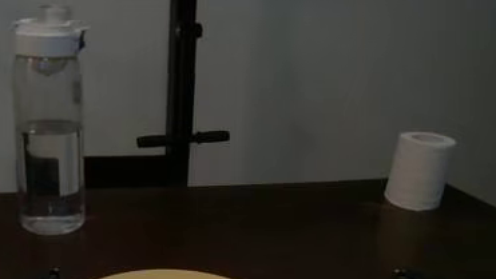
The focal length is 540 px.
**In photo terms, if a rope tied to the paper roll is pulled leftwards, does the paper roll move away from the centre or toward the centre? Format: JSON**
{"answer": "toward the centre"}

**The paper roll would end up on which side, left or right, if the picture were turned through 360°? Format: JSON**
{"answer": "right"}

